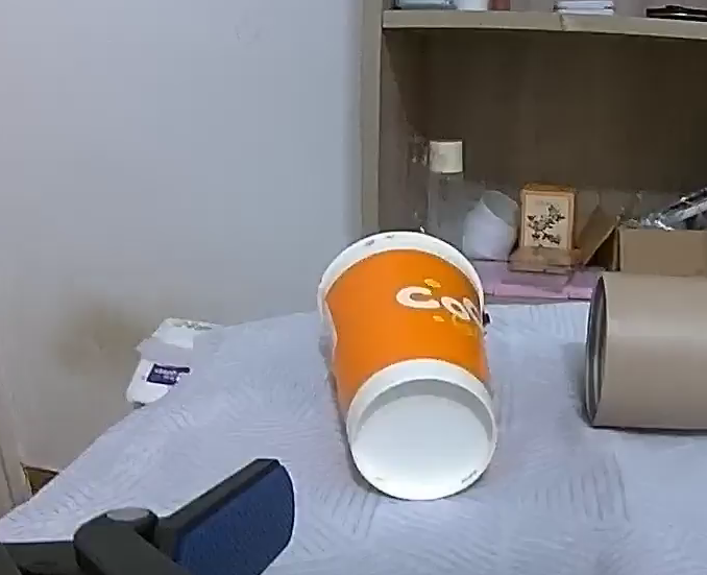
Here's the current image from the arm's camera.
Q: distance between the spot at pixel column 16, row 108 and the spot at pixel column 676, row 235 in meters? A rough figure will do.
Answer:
1.1
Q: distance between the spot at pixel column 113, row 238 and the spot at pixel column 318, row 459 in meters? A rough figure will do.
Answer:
1.1
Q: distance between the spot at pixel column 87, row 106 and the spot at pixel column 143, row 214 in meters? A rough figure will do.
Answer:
0.2
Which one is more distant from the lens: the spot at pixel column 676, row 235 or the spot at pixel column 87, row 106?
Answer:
spot at pixel column 87, row 106
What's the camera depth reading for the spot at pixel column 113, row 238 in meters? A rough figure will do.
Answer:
1.3
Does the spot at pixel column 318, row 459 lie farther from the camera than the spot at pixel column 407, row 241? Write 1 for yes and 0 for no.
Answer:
0
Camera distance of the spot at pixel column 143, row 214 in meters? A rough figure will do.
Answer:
1.3
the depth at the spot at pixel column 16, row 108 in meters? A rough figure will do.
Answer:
1.3
